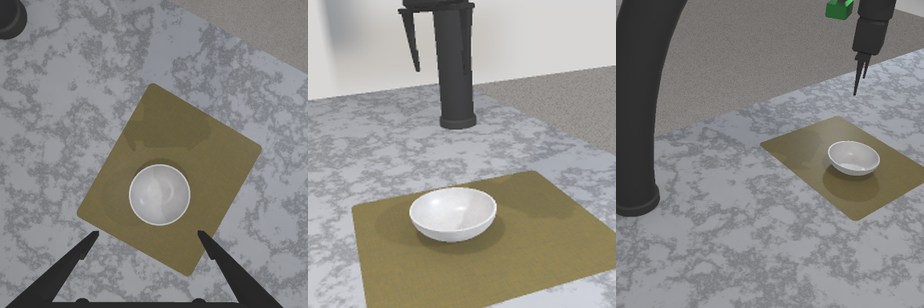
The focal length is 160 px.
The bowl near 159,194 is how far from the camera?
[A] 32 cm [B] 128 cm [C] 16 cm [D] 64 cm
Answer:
[A]
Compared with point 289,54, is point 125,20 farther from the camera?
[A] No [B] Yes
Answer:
[A]
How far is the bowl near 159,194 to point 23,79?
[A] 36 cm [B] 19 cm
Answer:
[A]
